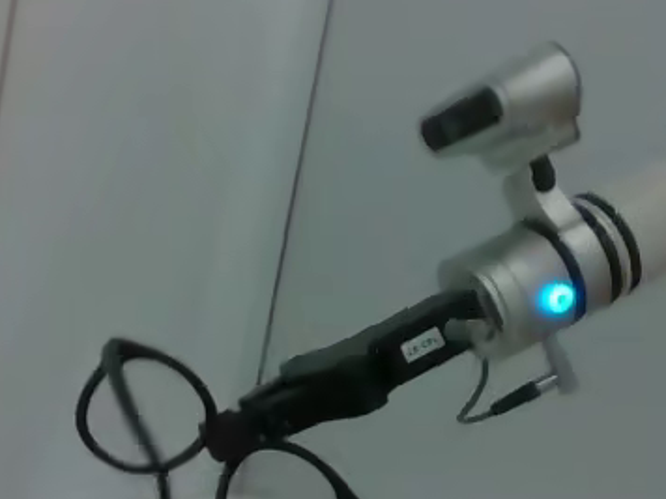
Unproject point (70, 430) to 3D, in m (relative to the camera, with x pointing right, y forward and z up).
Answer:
(-0.179, 0.763, -0.124)

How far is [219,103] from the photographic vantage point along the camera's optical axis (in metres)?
0.866

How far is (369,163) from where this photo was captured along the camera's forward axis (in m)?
0.971

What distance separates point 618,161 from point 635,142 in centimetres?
1.8

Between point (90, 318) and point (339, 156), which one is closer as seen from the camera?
point (90, 318)

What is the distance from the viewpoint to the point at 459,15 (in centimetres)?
94.1

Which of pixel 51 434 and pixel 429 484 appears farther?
pixel 429 484

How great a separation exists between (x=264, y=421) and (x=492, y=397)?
0.408 m

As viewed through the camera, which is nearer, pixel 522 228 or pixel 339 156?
pixel 522 228

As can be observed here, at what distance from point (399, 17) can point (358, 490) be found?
1.311ft

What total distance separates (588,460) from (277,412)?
41.5 cm

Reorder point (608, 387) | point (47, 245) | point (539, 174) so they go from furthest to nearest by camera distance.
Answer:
point (608, 387) → point (47, 245) → point (539, 174)

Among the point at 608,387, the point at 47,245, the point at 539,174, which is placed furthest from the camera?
the point at 608,387

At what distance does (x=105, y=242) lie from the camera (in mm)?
760

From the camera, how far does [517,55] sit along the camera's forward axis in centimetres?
91.8

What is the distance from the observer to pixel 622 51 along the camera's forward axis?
2.890 feet

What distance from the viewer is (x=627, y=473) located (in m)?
0.870

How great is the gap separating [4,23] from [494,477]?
51.9 centimetres

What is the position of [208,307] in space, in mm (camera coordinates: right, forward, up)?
(-100, 910, -46)

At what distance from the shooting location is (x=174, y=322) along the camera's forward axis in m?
0.864

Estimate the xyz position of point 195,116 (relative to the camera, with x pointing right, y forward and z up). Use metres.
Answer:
(-0.101, 0.837, 0.097)

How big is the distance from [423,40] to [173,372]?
34.1 cm

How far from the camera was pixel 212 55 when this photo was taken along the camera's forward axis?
2.771 ft
